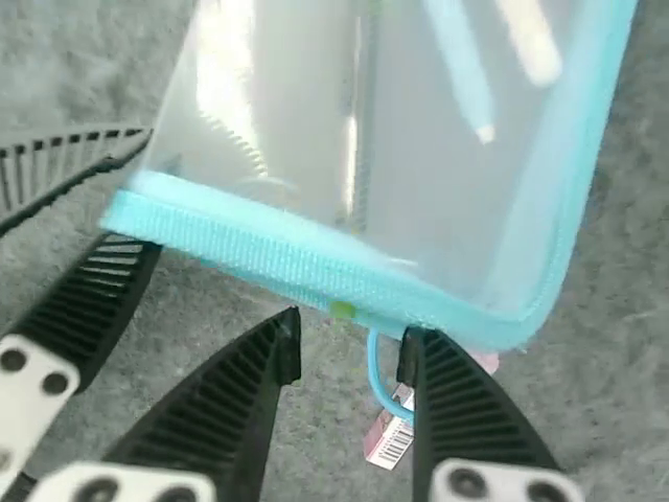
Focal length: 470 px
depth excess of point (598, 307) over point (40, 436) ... 127 millimeters
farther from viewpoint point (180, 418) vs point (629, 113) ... Point (629, 113)
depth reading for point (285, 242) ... 134 millimeters
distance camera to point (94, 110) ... 201 millimeters
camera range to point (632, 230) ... 222 millimeters
